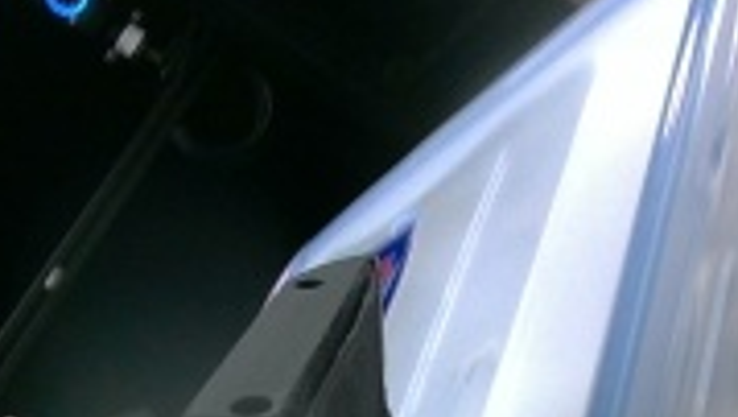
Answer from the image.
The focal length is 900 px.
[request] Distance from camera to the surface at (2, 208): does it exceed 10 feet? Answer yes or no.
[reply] no
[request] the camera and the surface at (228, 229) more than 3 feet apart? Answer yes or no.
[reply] yes
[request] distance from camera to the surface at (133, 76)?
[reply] roughly 5.1 feet
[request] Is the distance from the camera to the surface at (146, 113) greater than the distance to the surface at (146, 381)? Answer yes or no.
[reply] yes
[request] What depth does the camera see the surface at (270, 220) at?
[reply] roughly 5.0 feet
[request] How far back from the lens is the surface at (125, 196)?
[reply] roughly 4.6 feet
